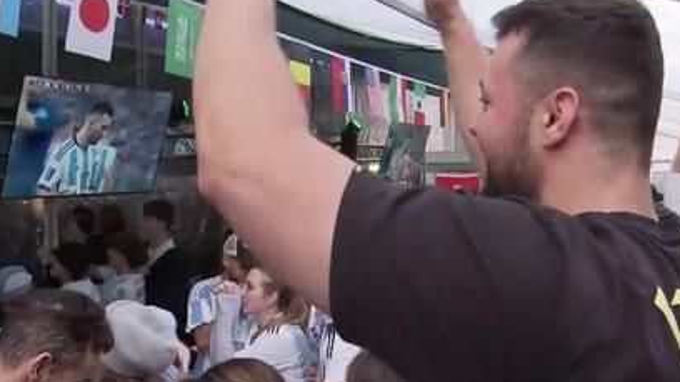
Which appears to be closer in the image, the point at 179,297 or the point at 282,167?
the point at 282,167

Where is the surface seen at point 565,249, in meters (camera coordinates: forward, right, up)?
(0.94, 0.23, -0.06)

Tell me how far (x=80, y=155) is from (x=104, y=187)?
1.43 ft

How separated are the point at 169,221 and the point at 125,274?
53 cm

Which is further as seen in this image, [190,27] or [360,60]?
[360,60]

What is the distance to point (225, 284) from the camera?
5074 millimetres

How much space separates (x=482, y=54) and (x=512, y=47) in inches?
17.3

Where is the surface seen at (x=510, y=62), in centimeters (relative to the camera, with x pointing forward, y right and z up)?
(113, 21, 16)

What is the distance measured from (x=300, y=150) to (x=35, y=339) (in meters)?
1.79

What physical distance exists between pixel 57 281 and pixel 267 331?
276 centimetres

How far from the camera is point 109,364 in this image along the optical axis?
299 centimetres

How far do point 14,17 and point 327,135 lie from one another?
534 centimetres

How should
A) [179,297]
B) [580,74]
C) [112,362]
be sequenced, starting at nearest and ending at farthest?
[580,74]
[112,362]
[179,297]

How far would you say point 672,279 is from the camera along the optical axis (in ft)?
3.62

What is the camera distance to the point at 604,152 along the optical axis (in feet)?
3.68

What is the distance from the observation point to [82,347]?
8.43 ft

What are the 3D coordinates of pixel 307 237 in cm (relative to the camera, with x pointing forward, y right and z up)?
(90, -3, -5)

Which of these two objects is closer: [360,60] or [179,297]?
[179,297]

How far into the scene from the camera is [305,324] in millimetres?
4291

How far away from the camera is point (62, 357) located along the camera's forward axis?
252cm

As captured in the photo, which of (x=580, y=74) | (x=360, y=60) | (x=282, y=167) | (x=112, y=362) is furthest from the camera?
(x=360, y=60)

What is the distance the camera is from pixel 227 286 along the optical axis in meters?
5.02

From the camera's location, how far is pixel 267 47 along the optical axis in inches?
37.2
